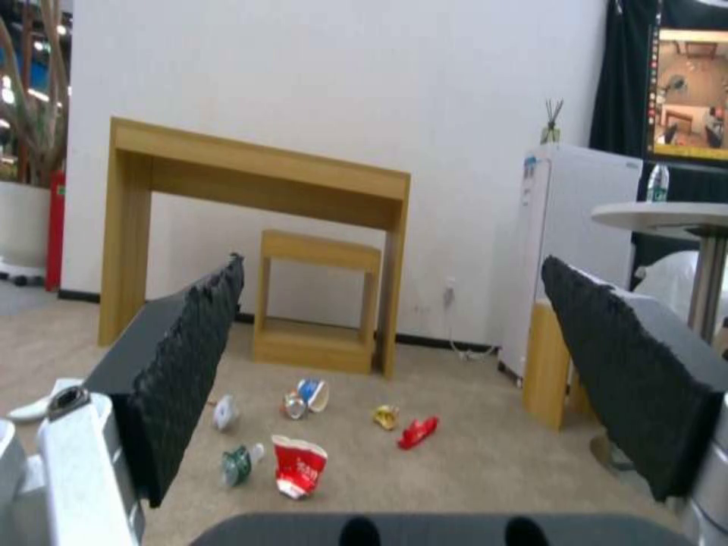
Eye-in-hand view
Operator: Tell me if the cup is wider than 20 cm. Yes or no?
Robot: no
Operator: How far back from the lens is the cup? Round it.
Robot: ~95 cm
